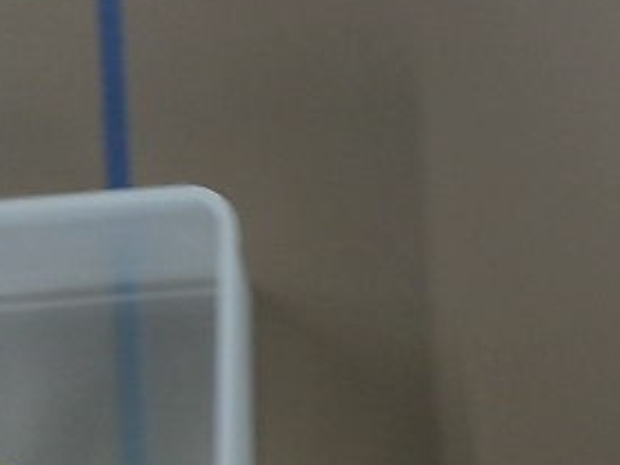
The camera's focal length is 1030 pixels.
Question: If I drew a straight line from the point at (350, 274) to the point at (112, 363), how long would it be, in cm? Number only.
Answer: 10.1

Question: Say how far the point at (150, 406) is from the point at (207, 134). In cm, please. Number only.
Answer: 11.5

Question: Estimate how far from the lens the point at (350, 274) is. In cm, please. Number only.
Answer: 42.8

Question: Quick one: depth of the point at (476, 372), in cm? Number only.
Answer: 41.3

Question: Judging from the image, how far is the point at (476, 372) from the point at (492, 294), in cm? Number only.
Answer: 3.3

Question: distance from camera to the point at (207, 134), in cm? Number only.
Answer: 44.7

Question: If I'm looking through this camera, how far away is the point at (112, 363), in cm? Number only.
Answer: 42.8

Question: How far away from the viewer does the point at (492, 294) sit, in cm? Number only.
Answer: 42.0

